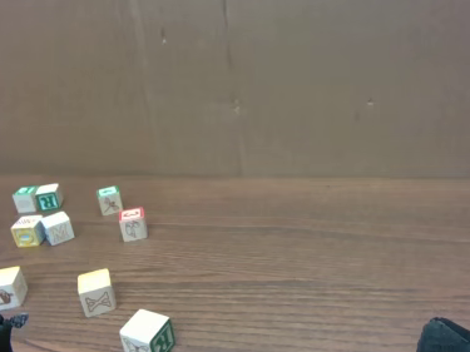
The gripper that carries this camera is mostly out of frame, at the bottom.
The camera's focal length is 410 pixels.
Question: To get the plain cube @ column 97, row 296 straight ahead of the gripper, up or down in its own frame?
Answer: Down

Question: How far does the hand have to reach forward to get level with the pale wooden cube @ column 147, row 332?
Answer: About 17.1 cm

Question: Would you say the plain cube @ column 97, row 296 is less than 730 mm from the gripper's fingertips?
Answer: Yep

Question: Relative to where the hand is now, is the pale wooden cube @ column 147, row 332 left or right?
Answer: Left

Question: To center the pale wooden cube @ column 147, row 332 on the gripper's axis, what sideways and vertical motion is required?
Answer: Left 6.3 cm, down 16.4 cm

